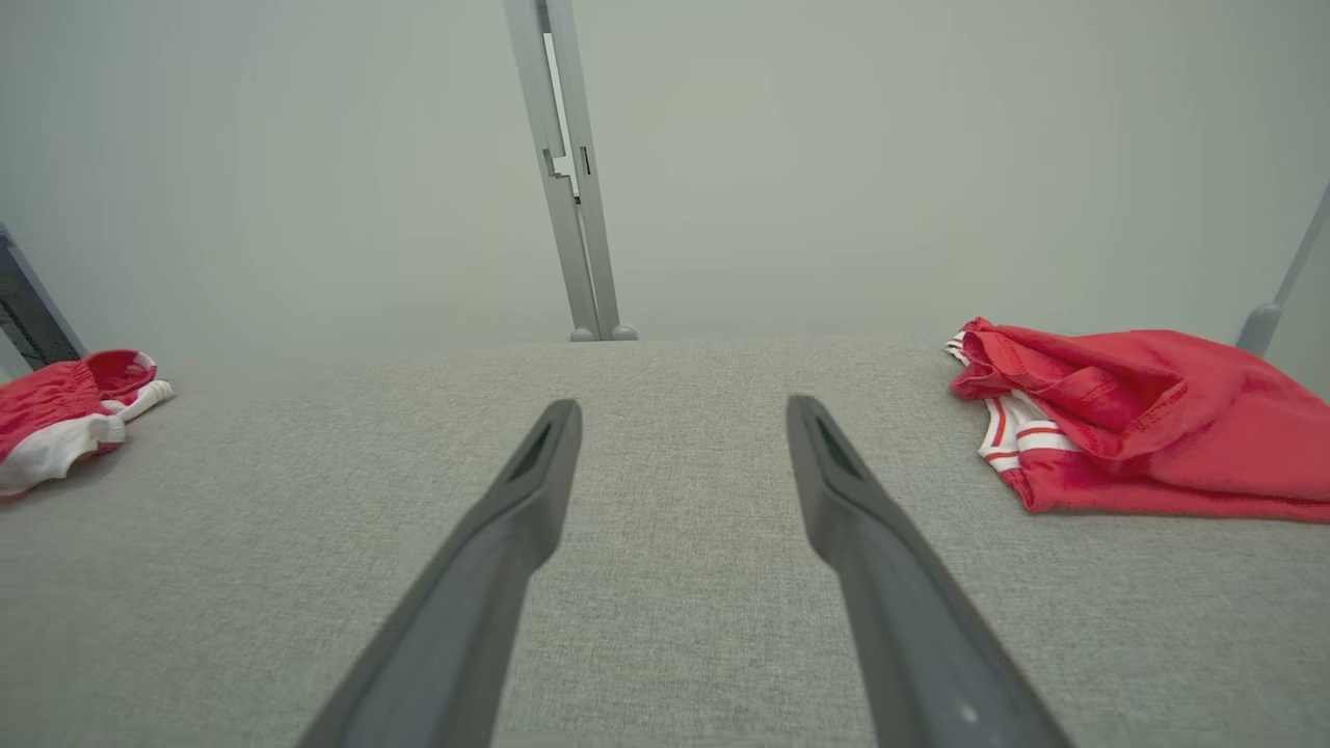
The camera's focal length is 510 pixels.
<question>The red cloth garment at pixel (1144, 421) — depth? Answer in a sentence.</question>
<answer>The camera is 0.232 metres from the red cloth garment at pixel (1144, 421).</answer>
